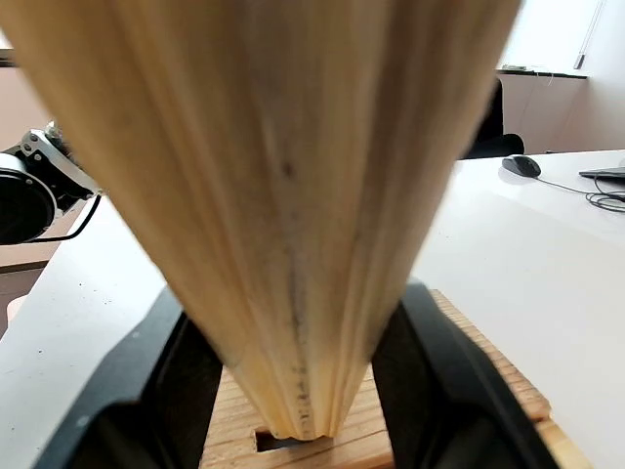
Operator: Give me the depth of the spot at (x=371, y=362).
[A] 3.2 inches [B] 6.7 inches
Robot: A
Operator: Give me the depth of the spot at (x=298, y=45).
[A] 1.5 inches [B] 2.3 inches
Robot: A
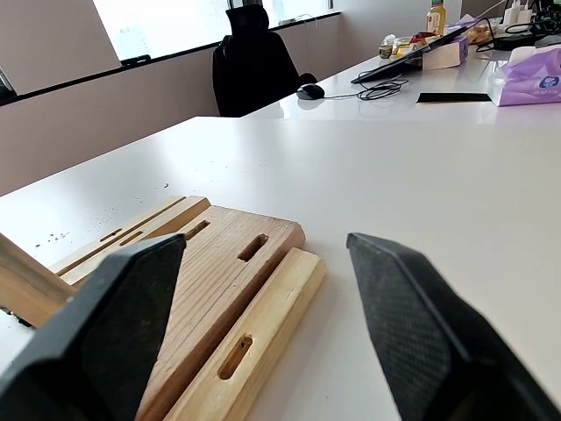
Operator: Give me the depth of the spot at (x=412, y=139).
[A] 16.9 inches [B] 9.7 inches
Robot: A
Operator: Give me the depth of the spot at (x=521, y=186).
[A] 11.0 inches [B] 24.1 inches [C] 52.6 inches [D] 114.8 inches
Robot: A
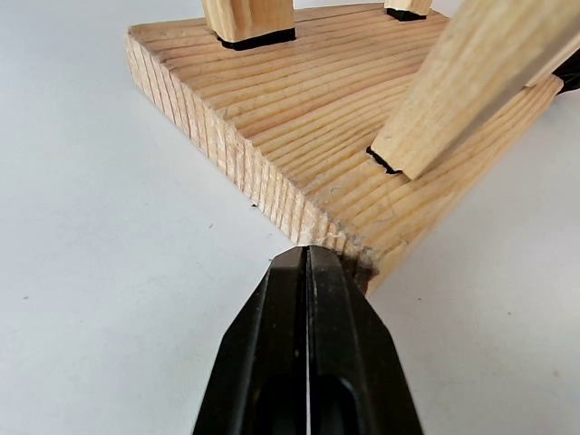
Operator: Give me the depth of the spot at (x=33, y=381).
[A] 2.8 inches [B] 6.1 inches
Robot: A
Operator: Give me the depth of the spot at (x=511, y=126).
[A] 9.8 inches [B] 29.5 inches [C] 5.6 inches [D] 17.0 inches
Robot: C
